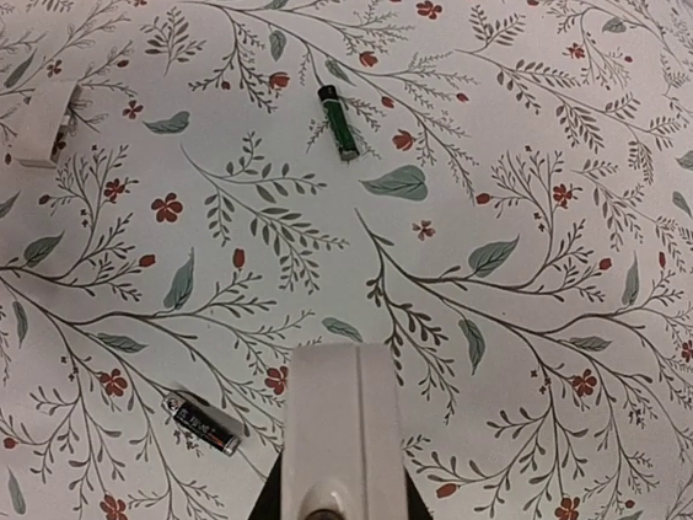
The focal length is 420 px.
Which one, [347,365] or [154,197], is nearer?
[347,365]

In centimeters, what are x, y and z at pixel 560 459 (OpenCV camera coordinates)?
(11.8, 10.9, 19.2)

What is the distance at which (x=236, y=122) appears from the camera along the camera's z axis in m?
0.213

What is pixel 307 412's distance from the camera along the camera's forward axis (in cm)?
6.3

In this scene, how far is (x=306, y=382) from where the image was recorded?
2.53 inches

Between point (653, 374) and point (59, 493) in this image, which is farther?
point (653, 374)

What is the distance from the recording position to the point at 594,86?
0.231 meters

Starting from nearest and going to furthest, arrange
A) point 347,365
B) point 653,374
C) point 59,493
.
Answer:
point 347,365
point 59,493
point 653,374

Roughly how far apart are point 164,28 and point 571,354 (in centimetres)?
31.1

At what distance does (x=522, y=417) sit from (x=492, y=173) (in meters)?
0.130

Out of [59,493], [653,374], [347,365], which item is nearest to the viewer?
[347,365]

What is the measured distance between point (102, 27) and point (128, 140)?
0.101 m

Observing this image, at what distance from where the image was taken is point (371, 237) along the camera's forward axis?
20.7 cm

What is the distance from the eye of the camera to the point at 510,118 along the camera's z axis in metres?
0.222

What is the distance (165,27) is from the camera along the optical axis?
222mm

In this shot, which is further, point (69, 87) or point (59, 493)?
point (69, 87)

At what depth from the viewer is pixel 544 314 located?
0.205 meters

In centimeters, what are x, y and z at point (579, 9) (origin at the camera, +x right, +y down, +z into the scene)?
(17.8, -18.6, 24.3)

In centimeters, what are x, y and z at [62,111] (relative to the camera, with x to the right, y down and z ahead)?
(-17.0, -8.8, 20.0)

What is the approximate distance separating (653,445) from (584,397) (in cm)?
7.1

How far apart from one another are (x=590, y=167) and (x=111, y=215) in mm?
277

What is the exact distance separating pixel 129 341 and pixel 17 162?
142mm

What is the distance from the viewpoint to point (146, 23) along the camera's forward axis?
0.223m
